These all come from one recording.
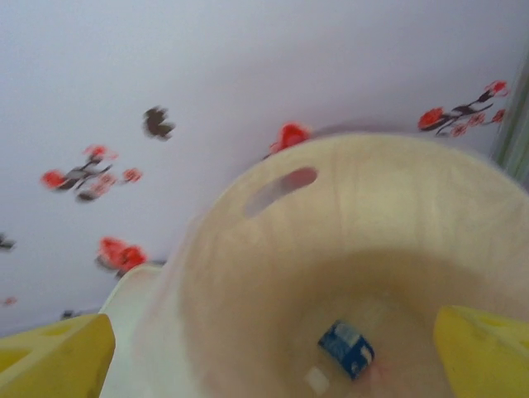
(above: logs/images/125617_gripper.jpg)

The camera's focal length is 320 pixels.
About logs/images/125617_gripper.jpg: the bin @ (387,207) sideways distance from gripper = right 132 millimeters
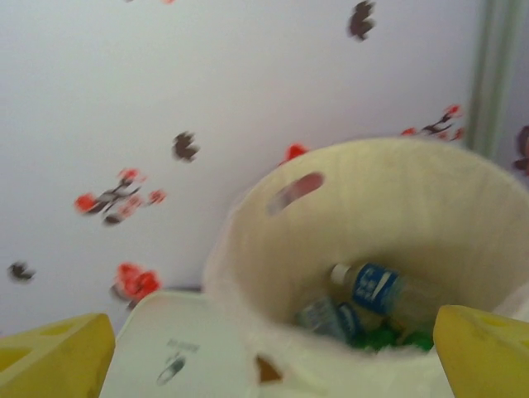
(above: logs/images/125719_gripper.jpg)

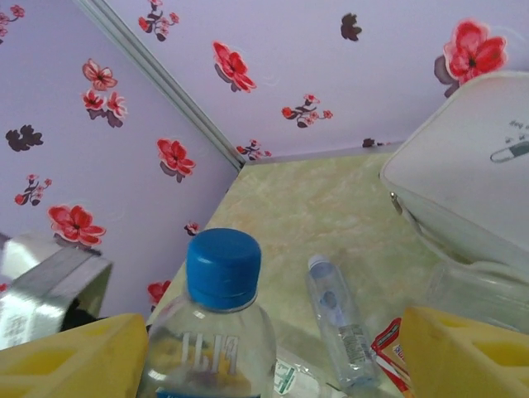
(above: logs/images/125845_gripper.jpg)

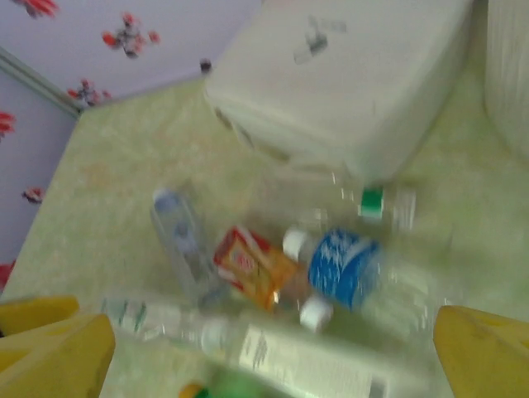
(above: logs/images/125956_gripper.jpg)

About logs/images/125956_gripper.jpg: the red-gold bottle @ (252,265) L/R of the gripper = left
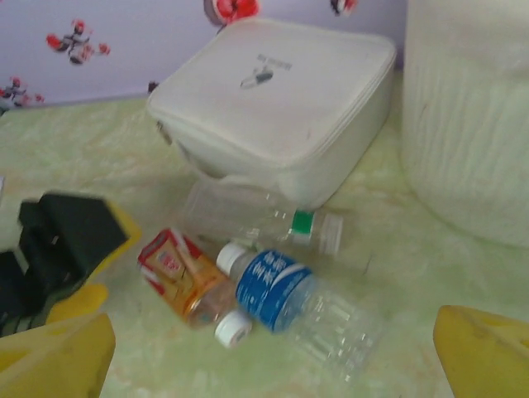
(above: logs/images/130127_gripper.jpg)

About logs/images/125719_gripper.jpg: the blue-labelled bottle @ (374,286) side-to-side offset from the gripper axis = right 140 millimeters
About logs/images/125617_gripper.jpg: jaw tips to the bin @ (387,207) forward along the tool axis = 251 millimeters
